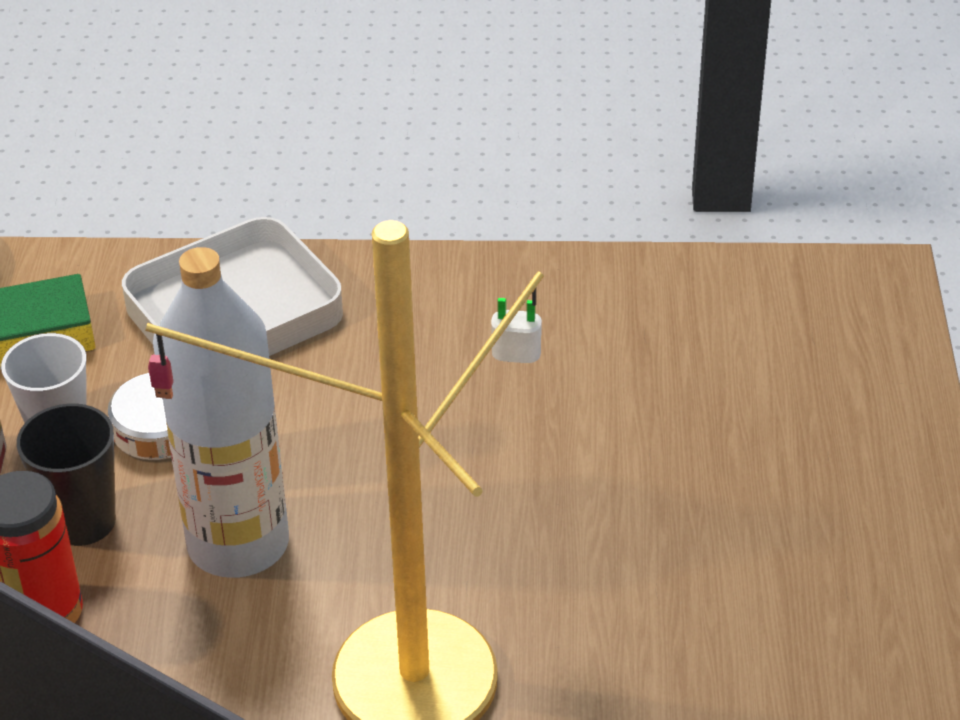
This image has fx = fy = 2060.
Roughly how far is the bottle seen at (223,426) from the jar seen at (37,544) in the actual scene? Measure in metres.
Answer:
0.17
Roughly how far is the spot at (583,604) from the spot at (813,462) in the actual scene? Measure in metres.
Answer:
0.26
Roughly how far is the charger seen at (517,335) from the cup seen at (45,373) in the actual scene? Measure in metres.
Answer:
0.52
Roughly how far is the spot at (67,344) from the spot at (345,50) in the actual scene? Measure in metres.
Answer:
1.74
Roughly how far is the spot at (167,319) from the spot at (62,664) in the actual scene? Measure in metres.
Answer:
0.29
